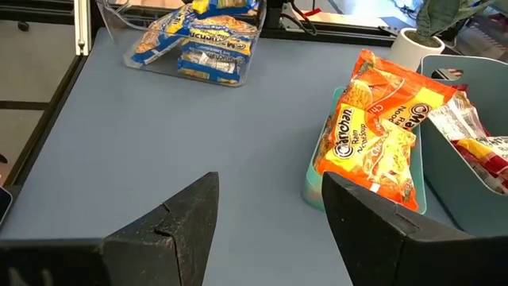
Q: What is the Euclidean distance from the gripper fingertips to the yellow-and-blue crinkly ramen packet at (159, 40)?
A: The yellow-and-blue crinkly ramen packet at (159, 40) is 39.9cm away.
Q: How far does the small green tray at (311, 194) sit to either side of the jaws?
A: About 6.1cm to the right.
Q: For the small green tray at (311, 194), give the up-or-down offset from the gripper's boresight in the wrist image.
A: Estimate: 11.2cm down.
